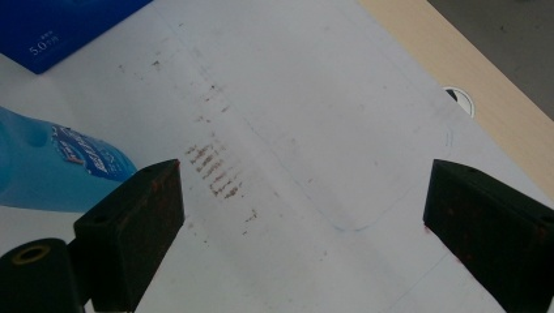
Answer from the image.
Operator: What depth would a depth sensor at the camera report for the surface at (273, 266)?
Robot: 29.2 cm
Operator: depth of the surface at (123, 93)
Robot: 33.1 cm
Operator: Please tell me the depth of the surface at (463, 127) as seen from the camera.
Robot: 32.4 cm
Operator: What's the distance to the surface at (109, 46) from the camera position?
Robot: 34.3 cm
Operator: How far is the surface at (218, 178) from where the picture was taken?
Robot: 31.1 cm
